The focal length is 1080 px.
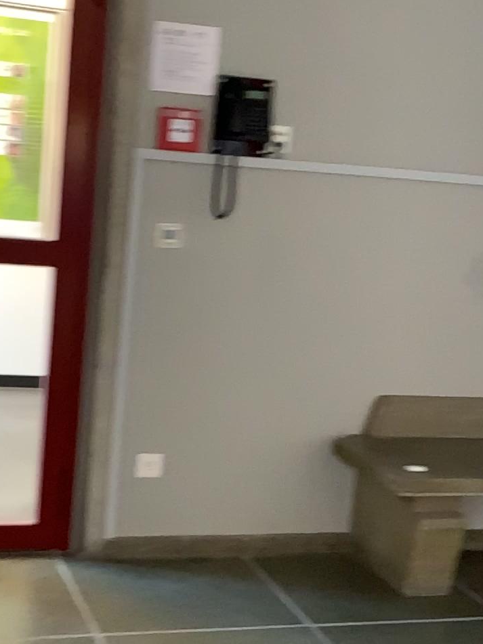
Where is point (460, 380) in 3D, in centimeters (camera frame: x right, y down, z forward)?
(83, 22, 417)

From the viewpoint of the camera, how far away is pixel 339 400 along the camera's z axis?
13.2 feet

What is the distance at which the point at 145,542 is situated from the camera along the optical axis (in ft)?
12.5

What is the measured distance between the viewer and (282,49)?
372 centimetres

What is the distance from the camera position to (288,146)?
12.4 feet

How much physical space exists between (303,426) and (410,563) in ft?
2.15

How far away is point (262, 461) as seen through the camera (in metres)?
3.95

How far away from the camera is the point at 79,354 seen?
3.64 metres

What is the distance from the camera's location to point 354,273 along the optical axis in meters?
3.95

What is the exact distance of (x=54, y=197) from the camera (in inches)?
140

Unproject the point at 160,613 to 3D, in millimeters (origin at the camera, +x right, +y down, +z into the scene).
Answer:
(-252, 921, 3364)

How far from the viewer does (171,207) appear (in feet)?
12.1

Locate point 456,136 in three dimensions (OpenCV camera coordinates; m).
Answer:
(0.77, -0.66, 4.00)
